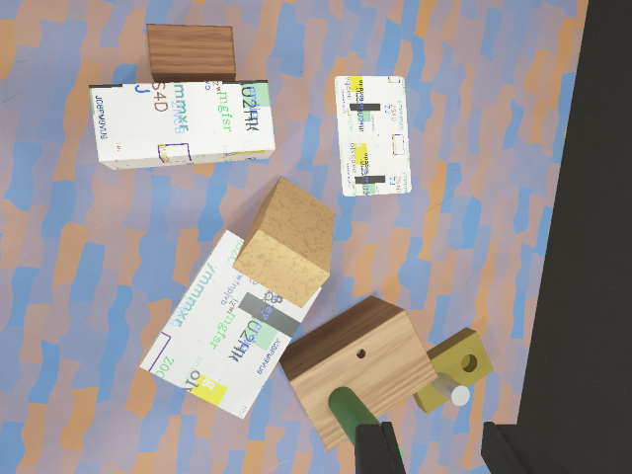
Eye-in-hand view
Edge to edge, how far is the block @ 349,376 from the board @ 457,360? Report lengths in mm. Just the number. 11
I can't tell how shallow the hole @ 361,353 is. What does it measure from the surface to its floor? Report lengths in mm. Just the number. 9
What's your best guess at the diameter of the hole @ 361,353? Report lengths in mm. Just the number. 6
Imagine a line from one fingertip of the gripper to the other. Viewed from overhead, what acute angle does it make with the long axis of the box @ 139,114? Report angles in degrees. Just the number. 7
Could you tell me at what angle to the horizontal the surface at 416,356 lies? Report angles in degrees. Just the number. 0
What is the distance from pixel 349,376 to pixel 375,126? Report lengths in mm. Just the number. 175
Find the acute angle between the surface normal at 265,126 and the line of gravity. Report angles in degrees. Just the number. 0
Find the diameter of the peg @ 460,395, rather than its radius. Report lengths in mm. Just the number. 14
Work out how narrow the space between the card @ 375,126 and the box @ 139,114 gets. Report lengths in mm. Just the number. 52
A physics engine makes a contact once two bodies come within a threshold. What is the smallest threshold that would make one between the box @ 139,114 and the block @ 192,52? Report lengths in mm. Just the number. 6
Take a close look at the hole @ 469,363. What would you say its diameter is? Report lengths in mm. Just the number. 14
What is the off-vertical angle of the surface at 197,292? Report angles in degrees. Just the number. 90
